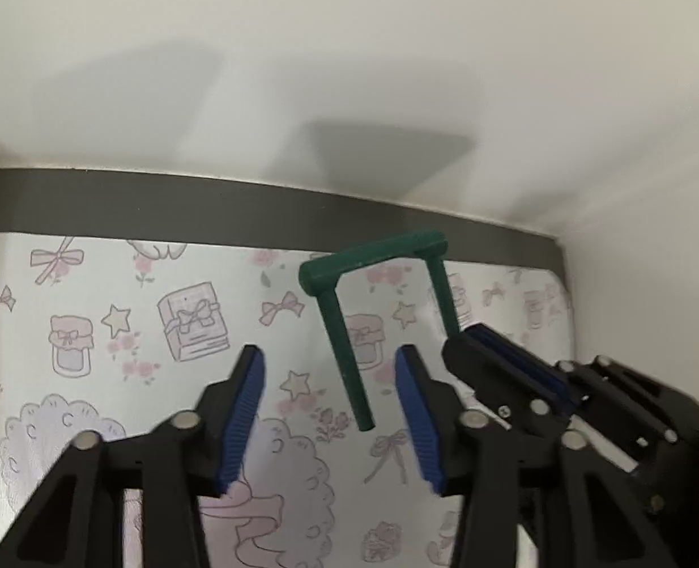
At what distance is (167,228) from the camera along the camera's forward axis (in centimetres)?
18.4

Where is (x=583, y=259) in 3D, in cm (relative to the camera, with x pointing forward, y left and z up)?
(30.3, -24.4, 2.1)

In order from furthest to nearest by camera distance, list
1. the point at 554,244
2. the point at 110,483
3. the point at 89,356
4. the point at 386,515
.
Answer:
the point at 554,244, the point at 386,515, the point at 89,356, the point at 110,483

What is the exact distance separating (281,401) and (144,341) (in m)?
0.087

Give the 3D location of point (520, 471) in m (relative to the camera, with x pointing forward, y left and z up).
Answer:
(0.069, -0.042, -0.046)

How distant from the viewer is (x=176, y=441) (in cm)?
7.0

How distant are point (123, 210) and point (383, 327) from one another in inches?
7.15

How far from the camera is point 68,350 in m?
0.148

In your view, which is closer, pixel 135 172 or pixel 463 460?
pixel 463 460

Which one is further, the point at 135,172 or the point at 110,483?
the point at 135,172

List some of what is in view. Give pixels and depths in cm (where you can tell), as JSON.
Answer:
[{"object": "white wall", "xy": [322, 30]}, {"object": "white patterned mat", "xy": [96, 342], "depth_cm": 15.7}, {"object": "dark grey strip", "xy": [152, 200], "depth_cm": 17.9}]

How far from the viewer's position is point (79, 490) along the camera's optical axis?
0.049 meters

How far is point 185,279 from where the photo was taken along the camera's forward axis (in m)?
0.184

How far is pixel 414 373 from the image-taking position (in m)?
0.110

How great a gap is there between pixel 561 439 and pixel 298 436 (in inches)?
6.25

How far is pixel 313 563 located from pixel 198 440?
18.9 centimetres

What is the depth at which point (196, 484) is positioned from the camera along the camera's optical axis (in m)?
0.067

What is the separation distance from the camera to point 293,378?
202 millimetres
